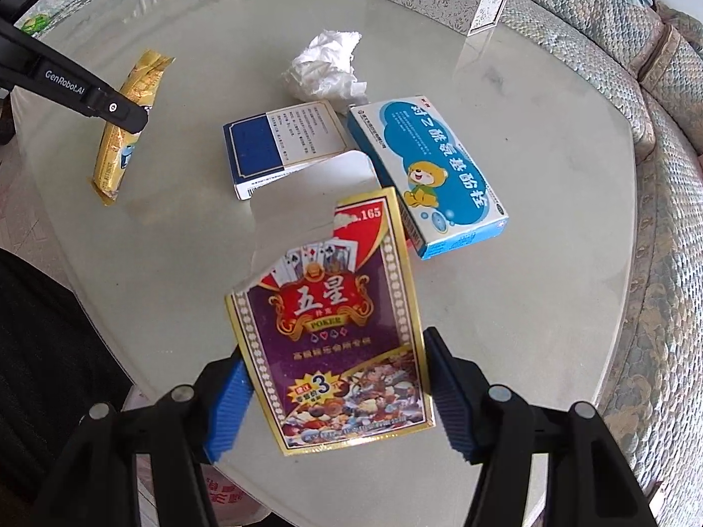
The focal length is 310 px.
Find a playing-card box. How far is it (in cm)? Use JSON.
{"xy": [328, 330], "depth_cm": 9.2}
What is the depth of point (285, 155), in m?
0.193
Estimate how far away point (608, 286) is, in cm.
20.0
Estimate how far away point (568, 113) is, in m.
0.285
